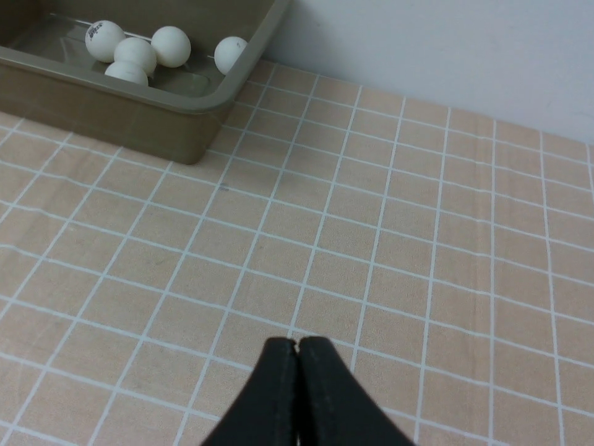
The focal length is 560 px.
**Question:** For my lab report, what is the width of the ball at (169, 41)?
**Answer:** I'd say 3.6 centimeters.

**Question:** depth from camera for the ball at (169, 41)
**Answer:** I'd say 55.8 centimeters.

